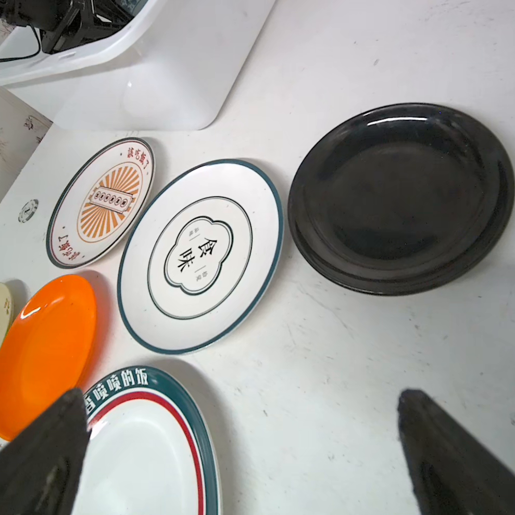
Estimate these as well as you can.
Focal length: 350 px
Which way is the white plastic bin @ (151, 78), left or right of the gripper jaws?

left

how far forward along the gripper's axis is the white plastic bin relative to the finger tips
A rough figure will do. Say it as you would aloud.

thirty-one centimetres

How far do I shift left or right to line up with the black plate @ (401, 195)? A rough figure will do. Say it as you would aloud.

right thirteen centimetres

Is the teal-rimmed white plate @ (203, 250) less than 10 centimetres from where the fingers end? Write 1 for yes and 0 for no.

0

